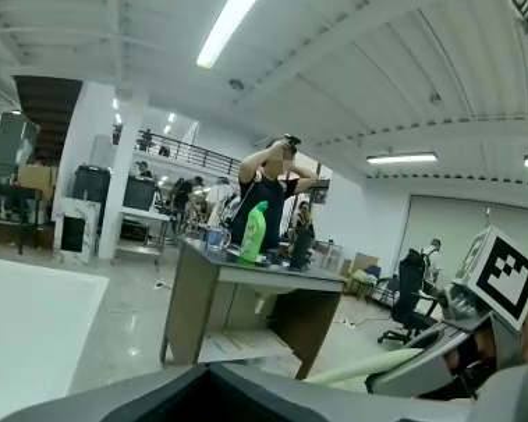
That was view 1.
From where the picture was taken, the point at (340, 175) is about 5.0m away.
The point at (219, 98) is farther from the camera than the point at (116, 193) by 0.9m.
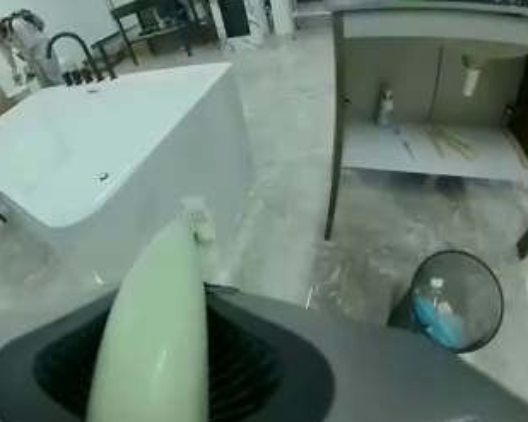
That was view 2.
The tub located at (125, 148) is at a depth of 0.5m.
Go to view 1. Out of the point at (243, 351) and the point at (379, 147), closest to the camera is the point at (243, 351).
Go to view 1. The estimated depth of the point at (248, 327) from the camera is 1.3m.
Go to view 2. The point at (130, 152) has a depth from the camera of 0.5m.
